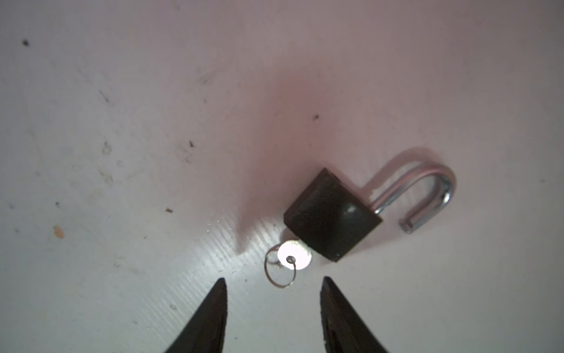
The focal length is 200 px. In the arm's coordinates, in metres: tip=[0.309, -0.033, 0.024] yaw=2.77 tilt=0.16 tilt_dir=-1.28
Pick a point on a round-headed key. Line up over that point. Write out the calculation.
Round-headed key: at (294, 255)
Where the gripper would land: (271, 266)
Offset right in the image: about 0.013 m
Offset up in the image: about 0.009 m
Image right, in the arm's axes = (cos(yaw), sin(yaw)) = (cos(2.77), sin(2.77)) = (-0.932, 0.363)
Image up, in the arm's axes = (-sin(yaw), cos(yaw)) = (-0.363, -0.932)
Move = offset right * image right + offset up * image up = 0.013 * (-0.932, 0.363) + 0.009 * (-0.363, -0.932) = (-0.015, -0.004) m
New position = tip + move = (0.309, -0.033) + (-0.015, -0.004) = (0.294, -0.037) m
Distance to move = sqrt((-0.015)^2 + (-0.004)^2) = 0.016 m
Lined up before moving (within 0.02 m)? 0.016 < 0.02, so yes
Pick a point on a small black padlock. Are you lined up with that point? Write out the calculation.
Small black padlock: at (332, 215)
Where the gripper would land: (271, 266)
Offset right in the image: about 0.027 m
Offset up in the image: about 0.037 m
Image right, in the arm's axes = (cos(yaw), sin(yaw)) = (cos(2.77), sin(2.77)) = (-0.932, 0.363)
Image up, in the arm's axes = (-sin(yaw), cos(yaw)) = (-0.363, -0.932)
Move = offset right * image right + offset up * image up = 0.027 * (-0.932, 0.363) + 0.037 * (-0.363, -0.932) = (-0.039, -0.025) m
New position = tip + move = (0.309, -0.033) + (-0.039, -0.025) = (0.270, -0.058) m
Distance to move = sqrt((-0.039)^2 + (-0.025)^2) = 0.046 m
Lined up (within 0.02 m)? 0.046 >= 0.02, so no
